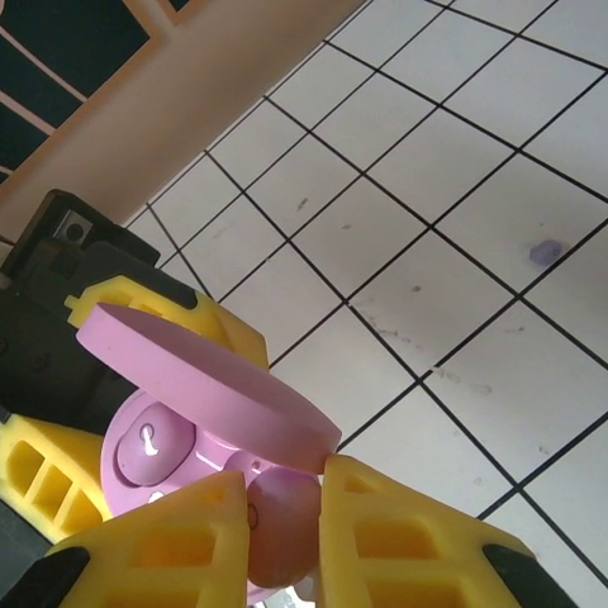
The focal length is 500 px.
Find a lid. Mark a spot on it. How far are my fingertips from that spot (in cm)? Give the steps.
Where the fingertips would meet: pixel (281, 494), depth ≈ 9.3 cm
Lid: pixel (196, 376), depth ≈ 8.3 cm
Forward = object depth − fingertip depth = 8.3 − 9.3 = -1.0 cm
Right of the fingertips ≈ -1.4 cm
Down from the fingertips ≈ -2.3 cm
Straight-line distance = √(forward² + right² + down²) = √((-1.0)² + (-1.4)² + (-2.3)²) = 2.9 cm
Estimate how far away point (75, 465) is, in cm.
13.1
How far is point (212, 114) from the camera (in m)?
0.66
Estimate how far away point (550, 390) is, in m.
0.35
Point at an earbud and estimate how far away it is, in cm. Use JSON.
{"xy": [160, 440], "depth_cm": 11.6}
